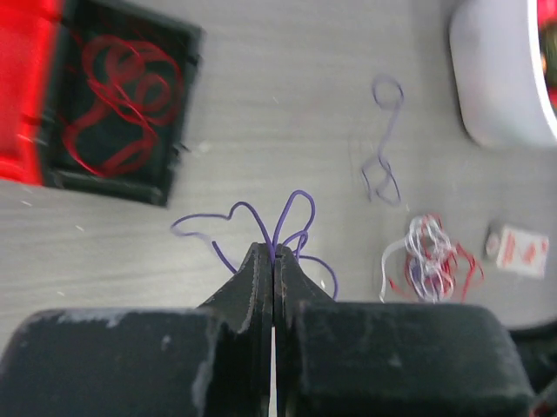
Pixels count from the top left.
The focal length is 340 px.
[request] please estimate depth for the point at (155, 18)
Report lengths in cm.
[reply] 30.9 centimeters
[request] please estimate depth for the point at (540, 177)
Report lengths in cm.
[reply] 59.8 centimeters
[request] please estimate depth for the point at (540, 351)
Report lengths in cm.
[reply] 28.5 centimeters
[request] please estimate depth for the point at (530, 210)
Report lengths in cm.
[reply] 59.5 centimeters
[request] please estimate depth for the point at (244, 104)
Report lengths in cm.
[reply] 41.9 centimeters
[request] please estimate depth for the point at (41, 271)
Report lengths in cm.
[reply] 35.9 centimeters
